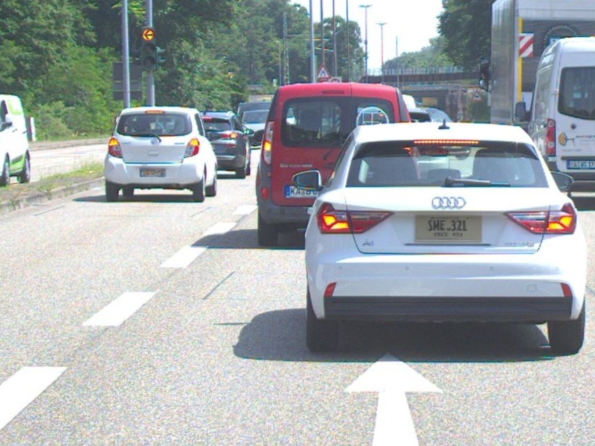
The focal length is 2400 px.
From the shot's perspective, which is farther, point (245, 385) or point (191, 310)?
point (191, 310)

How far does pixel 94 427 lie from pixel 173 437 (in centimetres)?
57

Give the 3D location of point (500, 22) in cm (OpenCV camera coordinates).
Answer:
(378, -370, 4440)

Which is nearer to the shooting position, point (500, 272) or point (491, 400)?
point (491, 400)

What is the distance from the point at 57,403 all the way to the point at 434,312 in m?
2.67

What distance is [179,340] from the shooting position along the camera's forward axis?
1536 centimetres

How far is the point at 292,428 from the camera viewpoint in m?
11.4

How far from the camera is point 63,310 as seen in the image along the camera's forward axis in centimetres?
1763

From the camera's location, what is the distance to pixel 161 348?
1478 cm

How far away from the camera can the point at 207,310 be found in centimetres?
1771

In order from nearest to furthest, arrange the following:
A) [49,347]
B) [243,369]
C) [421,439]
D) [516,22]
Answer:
[421,439], [243,369], [49,347], [516,22]

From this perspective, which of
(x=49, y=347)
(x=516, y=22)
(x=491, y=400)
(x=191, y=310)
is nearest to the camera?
(x=491, y=400)

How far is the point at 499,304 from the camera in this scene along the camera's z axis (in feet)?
46.1

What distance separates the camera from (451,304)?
14001mm

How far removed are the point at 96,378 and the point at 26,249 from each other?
11.5 meters

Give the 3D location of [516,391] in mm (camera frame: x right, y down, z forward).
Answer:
(1172, 893, 12836)

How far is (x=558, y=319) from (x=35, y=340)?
3486mm

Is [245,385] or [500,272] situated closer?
[245,385]

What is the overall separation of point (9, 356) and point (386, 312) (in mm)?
2310

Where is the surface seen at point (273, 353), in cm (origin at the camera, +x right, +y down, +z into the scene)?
(-15, 79, 1465)

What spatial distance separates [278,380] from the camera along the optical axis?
43.7 feet

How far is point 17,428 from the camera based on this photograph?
11.2 metres

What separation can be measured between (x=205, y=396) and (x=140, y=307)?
5312mm
